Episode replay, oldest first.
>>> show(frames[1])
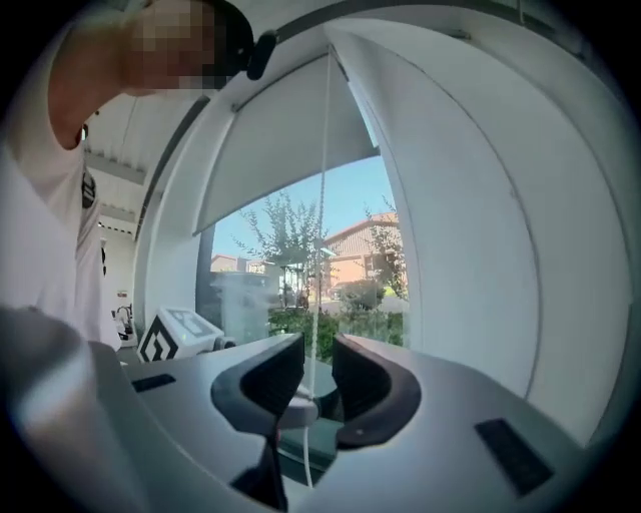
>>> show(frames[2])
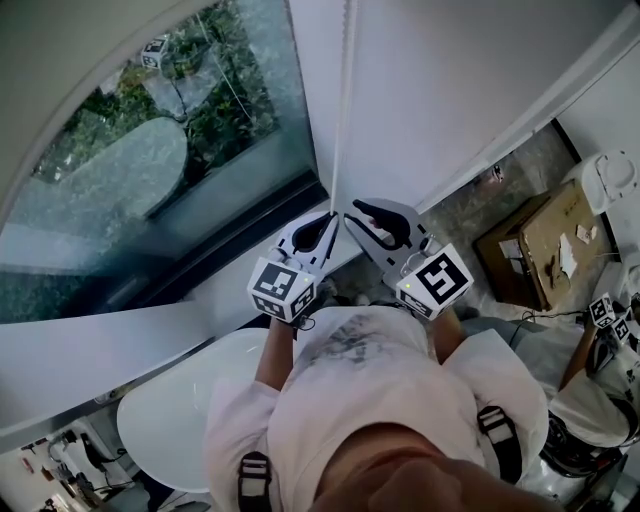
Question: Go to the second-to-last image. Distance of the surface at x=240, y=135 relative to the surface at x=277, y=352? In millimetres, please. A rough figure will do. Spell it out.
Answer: Eight hundred eighty-nine millimetres.

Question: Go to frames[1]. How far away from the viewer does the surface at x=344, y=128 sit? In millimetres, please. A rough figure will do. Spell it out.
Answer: Three hundred ten millimetres.

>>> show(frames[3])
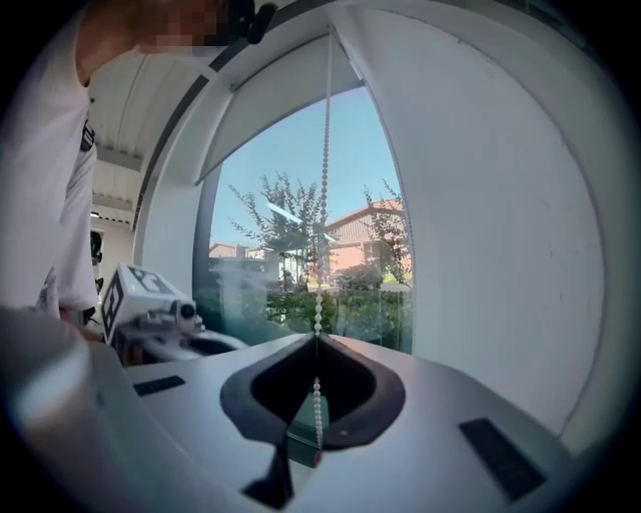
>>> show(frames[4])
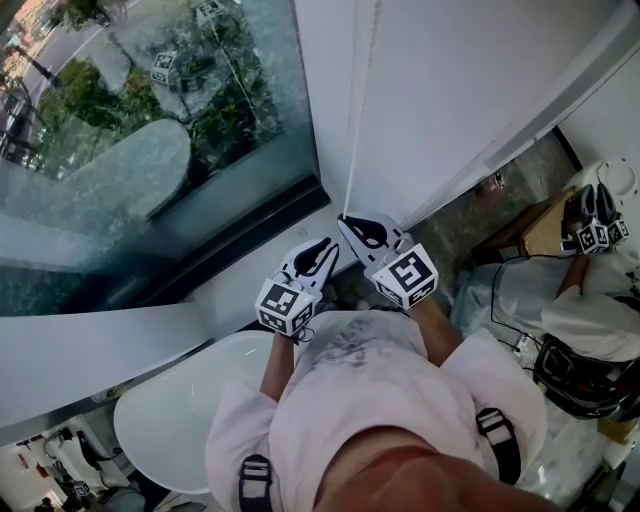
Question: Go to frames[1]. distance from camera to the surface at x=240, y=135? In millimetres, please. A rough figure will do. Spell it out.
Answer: Five hundred sixty-one millimetres.

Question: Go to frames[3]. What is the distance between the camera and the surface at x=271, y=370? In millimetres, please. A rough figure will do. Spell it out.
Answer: Sixty millimetres.

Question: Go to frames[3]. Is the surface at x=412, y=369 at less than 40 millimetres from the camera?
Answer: No.

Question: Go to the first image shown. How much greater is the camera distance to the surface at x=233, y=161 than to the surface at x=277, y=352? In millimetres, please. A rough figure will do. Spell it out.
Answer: Four hundred forty-nine millimetres.

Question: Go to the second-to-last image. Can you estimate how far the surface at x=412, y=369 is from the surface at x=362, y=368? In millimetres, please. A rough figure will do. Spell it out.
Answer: Twenty-four millimetres.

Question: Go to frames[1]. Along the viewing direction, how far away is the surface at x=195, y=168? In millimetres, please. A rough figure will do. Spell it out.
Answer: Five hundred fifty-eight millimetres.

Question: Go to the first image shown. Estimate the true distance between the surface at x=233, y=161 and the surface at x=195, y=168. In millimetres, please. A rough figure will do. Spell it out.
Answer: Two hundred fifty-seven millimetres.

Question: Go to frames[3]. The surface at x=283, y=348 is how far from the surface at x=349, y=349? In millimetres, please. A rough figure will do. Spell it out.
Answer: Thirty-seven millimetres.

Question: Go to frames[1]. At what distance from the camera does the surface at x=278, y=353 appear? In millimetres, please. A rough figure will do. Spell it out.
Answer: Seventy-three millimetres.

